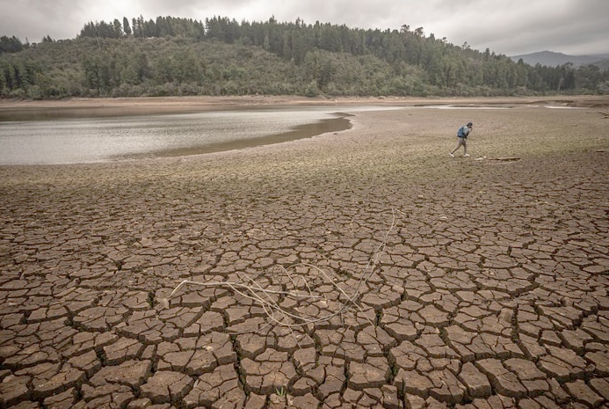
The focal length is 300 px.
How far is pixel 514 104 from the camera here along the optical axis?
63.3 meters

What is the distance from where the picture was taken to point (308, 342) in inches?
131

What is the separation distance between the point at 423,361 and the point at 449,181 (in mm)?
7474

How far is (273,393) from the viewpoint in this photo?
276cm

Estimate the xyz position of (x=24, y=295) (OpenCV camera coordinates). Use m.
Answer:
(-3.93, 1.28, 4.29)

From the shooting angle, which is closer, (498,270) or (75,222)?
(498,270)

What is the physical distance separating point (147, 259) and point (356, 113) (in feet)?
152

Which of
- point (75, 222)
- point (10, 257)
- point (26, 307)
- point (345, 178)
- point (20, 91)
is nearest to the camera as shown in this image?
point (26, 307)

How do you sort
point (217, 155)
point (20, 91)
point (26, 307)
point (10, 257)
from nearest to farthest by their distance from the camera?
point (26, 307) < point (10, 257) < point (217, 155) < point (20, 91)

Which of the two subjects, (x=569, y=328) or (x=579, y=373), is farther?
(x=569, y=328)

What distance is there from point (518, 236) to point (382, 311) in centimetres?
363

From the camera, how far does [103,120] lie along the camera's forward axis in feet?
127

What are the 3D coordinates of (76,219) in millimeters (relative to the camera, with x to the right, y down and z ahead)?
(-5368, 347, 7137)

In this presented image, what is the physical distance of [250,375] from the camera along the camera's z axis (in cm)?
295

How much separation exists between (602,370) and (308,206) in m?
5.73

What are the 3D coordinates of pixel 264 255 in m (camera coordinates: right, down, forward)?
(-0.70, 0.89, 5.26)

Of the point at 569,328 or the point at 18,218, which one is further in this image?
the point at 18,218

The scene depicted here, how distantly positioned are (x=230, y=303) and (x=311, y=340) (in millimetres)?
1268

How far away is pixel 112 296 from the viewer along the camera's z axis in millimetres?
4202

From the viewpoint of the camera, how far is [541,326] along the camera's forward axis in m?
3.38

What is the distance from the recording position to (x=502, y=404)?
2583 mm

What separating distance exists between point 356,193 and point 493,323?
5.36 meters

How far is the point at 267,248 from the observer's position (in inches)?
217
